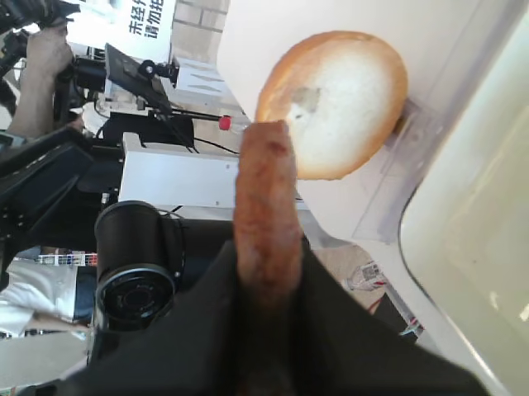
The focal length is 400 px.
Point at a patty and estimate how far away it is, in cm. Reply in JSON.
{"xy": [266, 216], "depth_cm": 9.0}
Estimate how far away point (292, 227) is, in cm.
9.1
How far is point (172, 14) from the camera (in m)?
2.982
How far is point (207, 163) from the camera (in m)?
0.947
